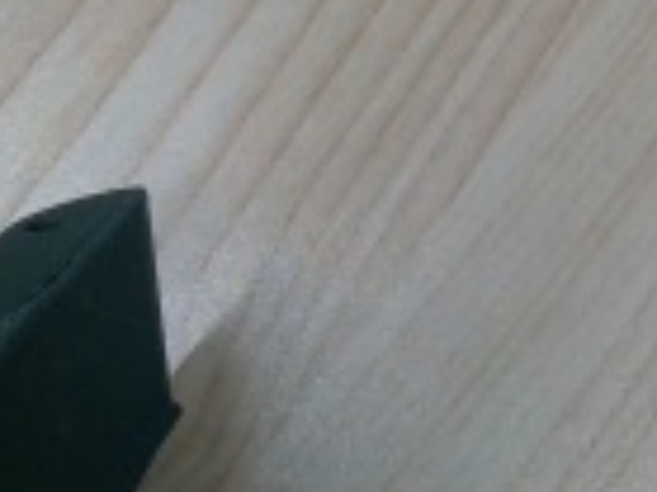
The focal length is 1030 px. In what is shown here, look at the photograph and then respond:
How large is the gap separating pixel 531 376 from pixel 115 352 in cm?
4.1

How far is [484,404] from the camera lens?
0.101 metres

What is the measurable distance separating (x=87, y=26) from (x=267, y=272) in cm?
4.0

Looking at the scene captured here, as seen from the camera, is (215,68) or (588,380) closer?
(588,380)

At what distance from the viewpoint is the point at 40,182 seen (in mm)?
119

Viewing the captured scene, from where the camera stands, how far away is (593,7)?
121mm

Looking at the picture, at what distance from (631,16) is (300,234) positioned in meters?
0.048

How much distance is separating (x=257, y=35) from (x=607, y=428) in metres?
0.062

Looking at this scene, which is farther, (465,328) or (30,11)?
(30,11)

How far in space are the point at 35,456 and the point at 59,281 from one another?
0.013 metres

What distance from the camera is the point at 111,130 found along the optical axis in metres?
0.121

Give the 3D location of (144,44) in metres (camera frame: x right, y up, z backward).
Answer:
(-0.021, 0.024, -0.126)

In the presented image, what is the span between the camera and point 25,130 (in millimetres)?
123

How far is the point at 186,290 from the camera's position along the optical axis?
11.1 centimetres

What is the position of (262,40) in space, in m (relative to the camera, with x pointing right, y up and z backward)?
(-0.007, 0.024, -0.124)

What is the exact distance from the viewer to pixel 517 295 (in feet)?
0.347

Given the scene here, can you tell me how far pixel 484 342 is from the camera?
0.342 feet

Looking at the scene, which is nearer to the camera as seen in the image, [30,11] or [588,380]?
[588,380]

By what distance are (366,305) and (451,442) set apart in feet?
0.056

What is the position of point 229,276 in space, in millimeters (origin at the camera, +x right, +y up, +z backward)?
(-10, -3, -111)

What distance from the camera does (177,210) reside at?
11.6 centimetres
